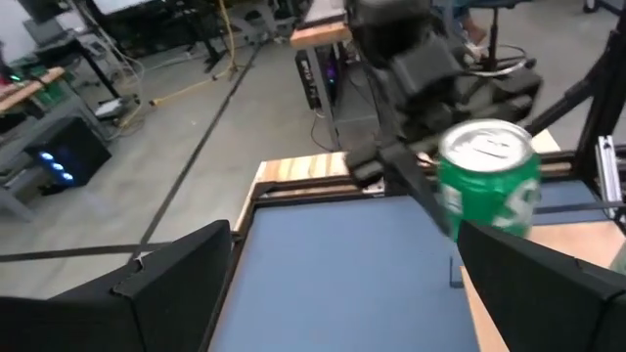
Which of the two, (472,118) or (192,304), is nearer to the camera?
(192,304)

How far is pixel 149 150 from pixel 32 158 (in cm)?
94.3

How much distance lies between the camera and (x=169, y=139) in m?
3.132

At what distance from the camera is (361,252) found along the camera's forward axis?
0.642 metres

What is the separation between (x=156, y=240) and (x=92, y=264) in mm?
458

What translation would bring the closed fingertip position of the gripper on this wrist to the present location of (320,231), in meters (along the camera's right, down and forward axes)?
(-0.001, 0.098, 0.597)

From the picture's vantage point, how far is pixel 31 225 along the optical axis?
103.43 inches

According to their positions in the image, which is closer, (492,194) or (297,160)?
(492,194)

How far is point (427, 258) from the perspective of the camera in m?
0.598

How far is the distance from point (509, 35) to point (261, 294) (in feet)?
10.834

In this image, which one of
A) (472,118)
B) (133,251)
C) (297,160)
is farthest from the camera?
(133,251)

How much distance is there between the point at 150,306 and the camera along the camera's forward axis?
6.4 centimetres

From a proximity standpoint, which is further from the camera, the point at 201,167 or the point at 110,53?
the point at 110,53

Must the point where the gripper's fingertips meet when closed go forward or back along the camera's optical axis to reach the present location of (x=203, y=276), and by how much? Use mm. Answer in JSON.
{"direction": "back", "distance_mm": 23}

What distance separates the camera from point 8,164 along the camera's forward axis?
2.608 m

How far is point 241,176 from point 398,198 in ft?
5.988

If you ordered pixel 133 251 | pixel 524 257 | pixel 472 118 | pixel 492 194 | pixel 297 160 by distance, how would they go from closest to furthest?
pixel 524 257 → pixel 492 194 → pixel 472 118 → pixel 297 160 → pixel 133 251

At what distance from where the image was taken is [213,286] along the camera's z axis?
0.305ft

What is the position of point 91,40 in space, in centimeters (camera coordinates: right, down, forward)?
(-285.1, -175.2, 395.9)

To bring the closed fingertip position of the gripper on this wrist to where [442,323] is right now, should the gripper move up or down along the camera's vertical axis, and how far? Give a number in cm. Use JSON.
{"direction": "down", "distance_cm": 21.6}

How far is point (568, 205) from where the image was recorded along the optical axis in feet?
1.922

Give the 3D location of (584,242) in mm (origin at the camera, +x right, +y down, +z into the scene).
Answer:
(334, 79, 389)

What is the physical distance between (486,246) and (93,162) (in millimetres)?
3608

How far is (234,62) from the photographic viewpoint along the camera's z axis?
13.965 ft

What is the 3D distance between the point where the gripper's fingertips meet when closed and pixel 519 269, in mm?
52

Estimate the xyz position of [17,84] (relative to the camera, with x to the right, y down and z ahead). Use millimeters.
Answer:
(-2560, -805, 2676)

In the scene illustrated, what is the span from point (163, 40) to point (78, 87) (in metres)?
1.394
